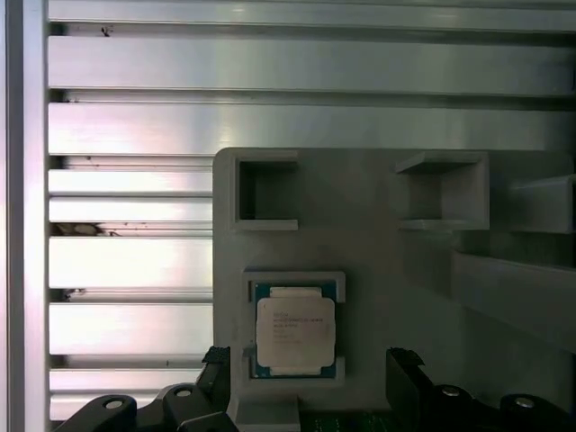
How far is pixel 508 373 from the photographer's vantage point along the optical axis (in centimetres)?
21.3

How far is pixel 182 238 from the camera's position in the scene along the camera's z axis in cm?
21.2

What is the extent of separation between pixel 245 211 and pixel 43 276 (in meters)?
0.133

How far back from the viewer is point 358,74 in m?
0.214

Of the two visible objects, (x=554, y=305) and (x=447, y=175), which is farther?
(x=447, y=175)

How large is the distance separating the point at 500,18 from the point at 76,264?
298 millimetres

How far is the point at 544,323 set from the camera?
13.9 cm

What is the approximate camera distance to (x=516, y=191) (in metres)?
0.207

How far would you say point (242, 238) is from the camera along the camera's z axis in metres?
0.207

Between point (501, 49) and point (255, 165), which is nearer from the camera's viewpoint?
point (255, 165)

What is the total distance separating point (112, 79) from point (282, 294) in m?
0.162

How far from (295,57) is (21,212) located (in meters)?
0.189

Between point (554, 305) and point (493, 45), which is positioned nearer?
point (554, 305)

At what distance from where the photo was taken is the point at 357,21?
0.214m

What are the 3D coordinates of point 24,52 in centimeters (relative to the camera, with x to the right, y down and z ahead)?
(-15.6, -9.9, 20.9)

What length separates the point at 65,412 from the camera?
0.212m

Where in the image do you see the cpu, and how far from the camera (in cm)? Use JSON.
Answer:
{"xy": [296, 336], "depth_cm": 19.4}

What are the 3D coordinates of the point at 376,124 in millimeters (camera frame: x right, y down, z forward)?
(54, -58, 214)
